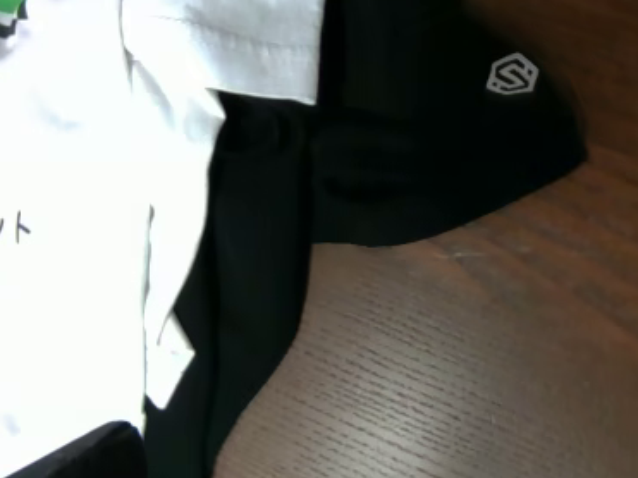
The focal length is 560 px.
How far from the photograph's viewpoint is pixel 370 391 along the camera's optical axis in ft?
0.77

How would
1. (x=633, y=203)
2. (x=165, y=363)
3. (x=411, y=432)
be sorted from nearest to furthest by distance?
(x=633, y=203) < (x=411, y=432) < (x=165, y=363)

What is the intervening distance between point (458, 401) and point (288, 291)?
0.273ft

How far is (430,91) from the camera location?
20.6 cm

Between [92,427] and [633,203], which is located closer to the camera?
[633,203]

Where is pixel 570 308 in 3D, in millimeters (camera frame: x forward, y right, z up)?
(206, 98, -27)

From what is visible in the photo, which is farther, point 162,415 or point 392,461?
point 162,415

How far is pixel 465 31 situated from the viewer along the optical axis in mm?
204

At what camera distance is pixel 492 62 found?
20.1 cm

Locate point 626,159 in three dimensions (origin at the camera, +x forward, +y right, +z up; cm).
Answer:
(19.6, 11.6, 3.1)

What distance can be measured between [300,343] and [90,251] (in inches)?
3.71

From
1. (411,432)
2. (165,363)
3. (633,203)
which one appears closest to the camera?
(633,203)

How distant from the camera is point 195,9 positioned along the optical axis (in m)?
0.20

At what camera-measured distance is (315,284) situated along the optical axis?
0.24 m

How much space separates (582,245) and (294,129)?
117 millimetres

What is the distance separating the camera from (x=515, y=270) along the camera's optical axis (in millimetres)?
212

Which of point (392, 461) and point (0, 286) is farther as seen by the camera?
point (0, 286)

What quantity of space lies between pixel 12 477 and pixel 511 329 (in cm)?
17.9

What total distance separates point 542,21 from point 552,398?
147mm

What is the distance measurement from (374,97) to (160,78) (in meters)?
0.08

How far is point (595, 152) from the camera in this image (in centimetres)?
20.0

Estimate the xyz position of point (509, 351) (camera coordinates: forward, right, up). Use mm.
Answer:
(214, 76, -45)

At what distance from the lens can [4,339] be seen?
270mm
